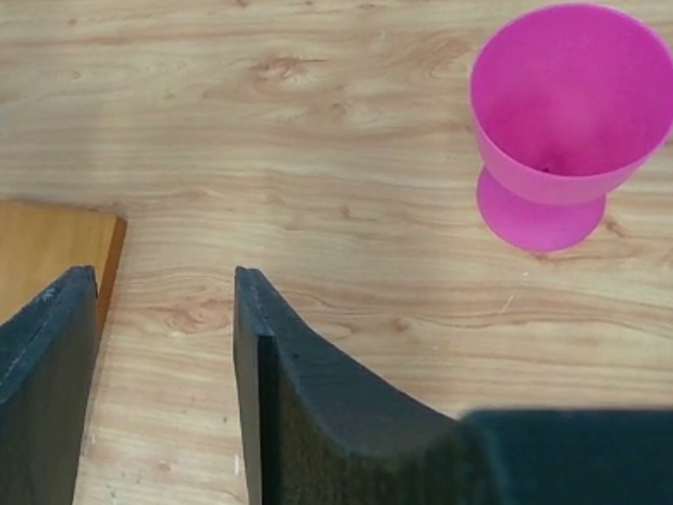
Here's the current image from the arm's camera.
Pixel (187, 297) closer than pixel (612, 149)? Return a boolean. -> False
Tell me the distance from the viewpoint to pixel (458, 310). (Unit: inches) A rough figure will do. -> Pixel (458, 310) sits about 19 inches away.
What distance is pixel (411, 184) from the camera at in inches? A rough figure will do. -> About 20 inches.
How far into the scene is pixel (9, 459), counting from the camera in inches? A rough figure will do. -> Looks like 3 inches.
